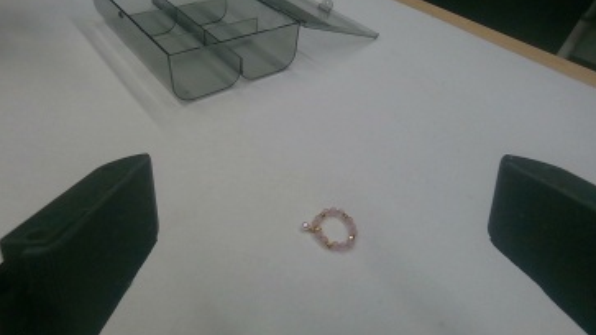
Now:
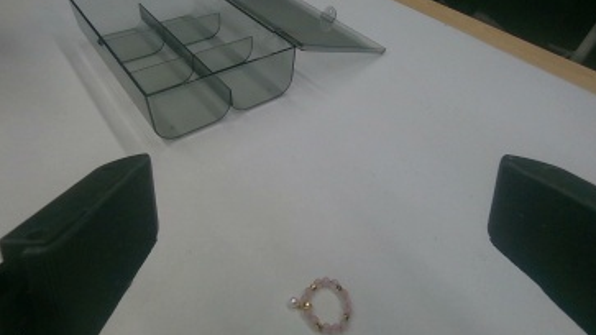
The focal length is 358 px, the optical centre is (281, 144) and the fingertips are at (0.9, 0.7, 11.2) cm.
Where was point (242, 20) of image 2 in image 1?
[247, 3]
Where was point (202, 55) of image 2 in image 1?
[213, 30]
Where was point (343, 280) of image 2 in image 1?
[348, 211]
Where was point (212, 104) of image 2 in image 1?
[222, 73]
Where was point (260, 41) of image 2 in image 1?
[265, 21]
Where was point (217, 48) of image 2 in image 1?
[226, 26]
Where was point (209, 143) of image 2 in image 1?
[221, 106]
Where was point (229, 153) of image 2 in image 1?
[239, 114]
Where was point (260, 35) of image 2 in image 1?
[265, 15]
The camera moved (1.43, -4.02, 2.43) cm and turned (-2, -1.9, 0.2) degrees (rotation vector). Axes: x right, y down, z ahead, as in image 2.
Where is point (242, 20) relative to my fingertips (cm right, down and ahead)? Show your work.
Match in image 1: (247, 3)
Lens distortion: small
With the camera's turn undone = (247, 3) rotated by (2, 1.9, -0.2) degrees = (258, -11)
Disparity in y = -11 - 20 = -31 px
Pixels from centre = -11 - 144 = -155 px
Depth = (focal length * move down - pixels from centre * move ahead) / disparity = (358 * (-4.02) - (-155) * 2.43) / (-31) = (-1439.16 - (-376.65)) / (-31) = -1062.51 / (-31) = 34.3 cm
Right of the camera = (x - centre x) * depth / focal length = (242 - 281) * 34.3 / 358 = -3.7 cm
Down from the camera = (y - centre y) * depth / focal length = (20 - 144) * 34.3 / 358 = -11.9 cm
From the fingertips = (right, down, depth) - fingertips = (-3.7, -11.9, 34.3) - (0.9, 0.7, 11.2) = (-4.6, -12.6, 23.1) cm
Would closing now pinch that exact spot? no
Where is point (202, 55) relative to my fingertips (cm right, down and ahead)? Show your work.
Match in image 1: (213, 30)
Lens distortion: small
With the camera's turn undone = (213, 30) rotated by (2, 1.9, -0.2) degrees = (224, 17)
Disparity in y = 17 - 55 = -38 px
Pixels from centre = 17 - 144 = -127 px
Depth = (focal length * move down - pixels from centre * move ahead) / disparity = (358 * (-4.02) - (-127) * 2.43) / (-38) = (-1439.16 - (-308.61)) / (-38) = -1130.55 / (-38) = 29.8 cm
Right of the camera = (x - centre x) * depth / focal length = (202 - 281) * 29.8 / 358 = -6.6 cm
Down from the camera = (y - centre y) * depth / focal length = (55 - 144) * 29.8 / 358 = -7.4 cm
From the fingertips = (right, down, depth) - fingertips = (-6.6, -7.4, 29.8) - (0.9, 0.7, 11.2) = (-7.5, -8.1, 18.6) cm
Would closing now pinch that exact spot? no
